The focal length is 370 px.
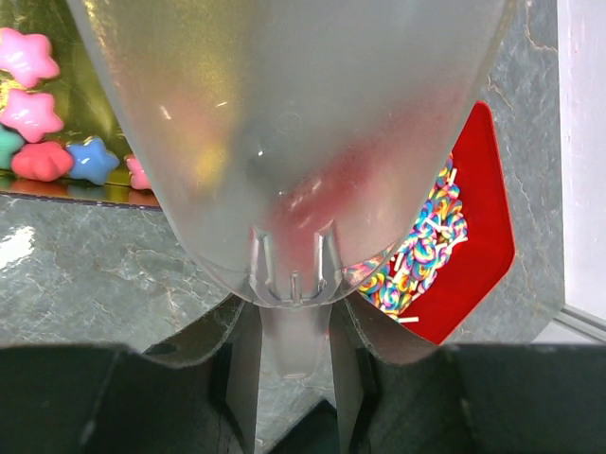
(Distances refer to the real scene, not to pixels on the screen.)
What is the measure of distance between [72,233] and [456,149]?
294mm

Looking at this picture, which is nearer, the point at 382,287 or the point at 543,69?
the point at 382,287

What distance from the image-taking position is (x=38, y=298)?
20.7 cm

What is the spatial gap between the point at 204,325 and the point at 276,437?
308mm

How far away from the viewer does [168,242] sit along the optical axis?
0.236 m

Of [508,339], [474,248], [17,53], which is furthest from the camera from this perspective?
[508,339]

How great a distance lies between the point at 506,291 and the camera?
48.6 cm

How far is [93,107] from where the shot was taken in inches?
7.39

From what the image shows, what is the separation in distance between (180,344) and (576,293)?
695mm

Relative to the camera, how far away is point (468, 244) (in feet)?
1.240

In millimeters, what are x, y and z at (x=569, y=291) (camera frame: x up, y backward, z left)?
(-104, -593, -435)

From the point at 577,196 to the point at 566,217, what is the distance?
0.036 meters

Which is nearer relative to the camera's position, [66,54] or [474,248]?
[66,54]

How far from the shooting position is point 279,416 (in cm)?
33.8

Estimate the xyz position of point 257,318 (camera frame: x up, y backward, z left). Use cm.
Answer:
(-2.6, -10.8, 1.3)

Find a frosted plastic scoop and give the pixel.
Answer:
[285,142]

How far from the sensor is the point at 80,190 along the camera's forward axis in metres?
0.174

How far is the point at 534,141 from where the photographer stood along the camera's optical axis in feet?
1.357
